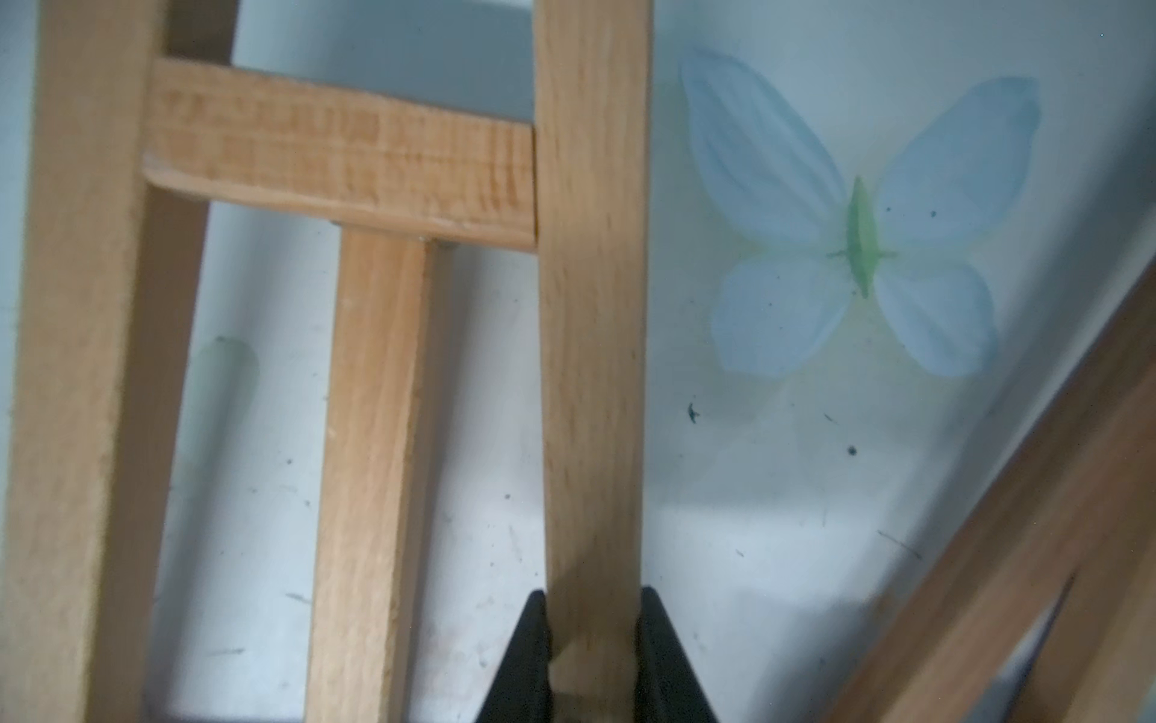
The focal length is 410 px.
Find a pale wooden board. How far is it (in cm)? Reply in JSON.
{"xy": [254, 139], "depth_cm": 7.0}
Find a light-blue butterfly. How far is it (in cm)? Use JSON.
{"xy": [881, 244], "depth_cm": 12.0}
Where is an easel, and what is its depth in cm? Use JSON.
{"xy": [158, 134], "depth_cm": 6.9}
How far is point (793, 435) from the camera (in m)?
0.122
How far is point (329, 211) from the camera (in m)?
0.072
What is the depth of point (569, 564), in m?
0.072
